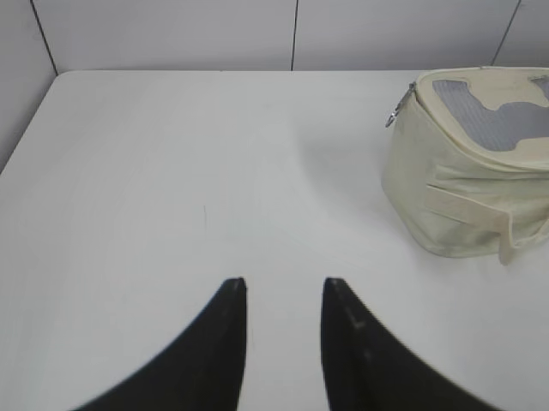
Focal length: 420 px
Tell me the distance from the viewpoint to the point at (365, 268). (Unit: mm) 401 mm.
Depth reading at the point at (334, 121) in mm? Maybe 568 mm.
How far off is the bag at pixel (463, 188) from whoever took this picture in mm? Roughly 358 mm.
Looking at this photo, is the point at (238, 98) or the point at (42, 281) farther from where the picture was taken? The point at (238, 98), by depth.
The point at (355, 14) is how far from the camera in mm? Maybe 635 mm.
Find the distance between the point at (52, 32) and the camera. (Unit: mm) It's about 598 mm away.
